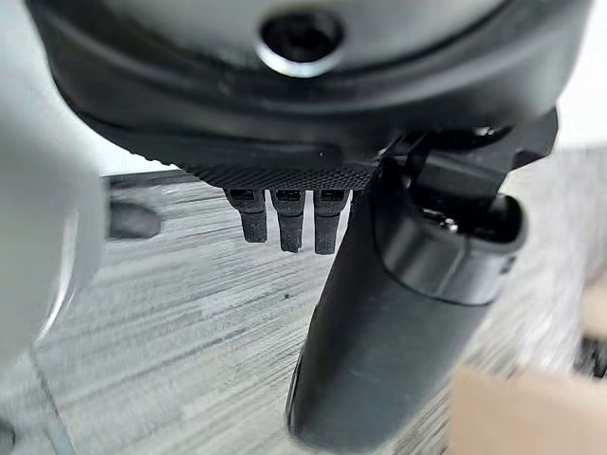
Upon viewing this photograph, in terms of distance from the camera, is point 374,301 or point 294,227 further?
point 294,227

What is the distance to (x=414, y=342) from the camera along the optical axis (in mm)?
63

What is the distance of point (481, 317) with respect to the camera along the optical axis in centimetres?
6.1

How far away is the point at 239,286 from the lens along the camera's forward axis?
2.228 feet

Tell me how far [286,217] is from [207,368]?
1.988ft

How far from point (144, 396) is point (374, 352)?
2.209 ft

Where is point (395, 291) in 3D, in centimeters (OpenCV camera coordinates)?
(1.6, 1.1, 5.9)

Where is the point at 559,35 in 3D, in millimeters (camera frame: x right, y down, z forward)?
(36, -30, 43)

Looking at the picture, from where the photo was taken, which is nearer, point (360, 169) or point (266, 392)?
point (360, 169)

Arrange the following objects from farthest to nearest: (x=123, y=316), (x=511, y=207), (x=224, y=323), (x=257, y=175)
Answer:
(x=224, y=323) → (x=123, y=316) → (x=257, y=175) → (x=511, y=207)

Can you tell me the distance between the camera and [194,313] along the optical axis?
62.0 cm

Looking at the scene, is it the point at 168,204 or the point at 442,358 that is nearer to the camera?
the point at 442,358

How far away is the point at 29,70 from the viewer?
0.496ft

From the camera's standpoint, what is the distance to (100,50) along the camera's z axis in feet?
0.146

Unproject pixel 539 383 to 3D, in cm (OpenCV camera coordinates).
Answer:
(69.9, 45.6, 91.4)

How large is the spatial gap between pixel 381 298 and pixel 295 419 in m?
0.054

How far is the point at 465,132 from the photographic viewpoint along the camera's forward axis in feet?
0.184

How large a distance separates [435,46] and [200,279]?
2.126ft

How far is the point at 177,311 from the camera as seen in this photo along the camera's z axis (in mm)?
599

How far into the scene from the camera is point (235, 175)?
84 millimetres

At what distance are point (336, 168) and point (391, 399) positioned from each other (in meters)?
0.059

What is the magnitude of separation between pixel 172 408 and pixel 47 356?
243mm

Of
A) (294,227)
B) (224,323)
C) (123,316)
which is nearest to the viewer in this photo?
(294,227)
